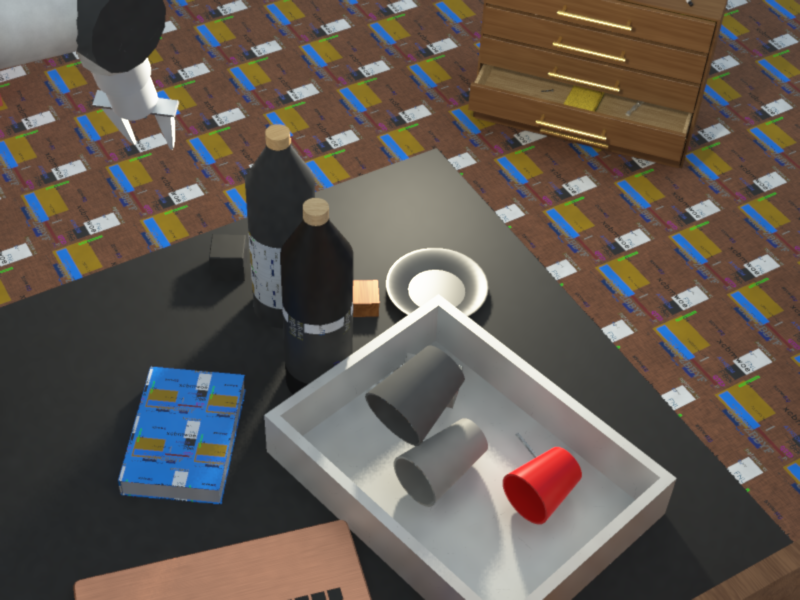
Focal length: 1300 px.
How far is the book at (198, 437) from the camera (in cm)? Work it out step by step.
True span ~ 12.9 cm
Edges: (134, 424), (233, 445)
Apparent span = sqrt((233 - 134)**2 + (445 - 424)**2) = 101 px
Depth = focal length * true span / apparent span = 1300 * 12.9 / 101 = 166.0 cm
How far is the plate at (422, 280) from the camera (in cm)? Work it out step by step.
True span ~ 14.1 cm
Edges: (387, 280), (487, 282)
Apparent span = sqrt((487 - 387)**2 + (282 - 280)**2) = 100 px
Depth = focal length * true span / apparent span = 1300 * 14.1 / 100 = 183.3 cm
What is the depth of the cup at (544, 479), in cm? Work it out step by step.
True span ~ 9.6 cm
Edges: (515, 509), (569, 454)
Apparent span = sqrt((569 - 515)**2 + (509 - 454)**2) = 77 px
Depth = focal length * true span / apparent span = 1300 * 9.6 / 77 = 162.1 cm
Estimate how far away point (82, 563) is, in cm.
152.4
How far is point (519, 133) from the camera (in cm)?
325.8
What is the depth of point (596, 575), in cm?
153.3
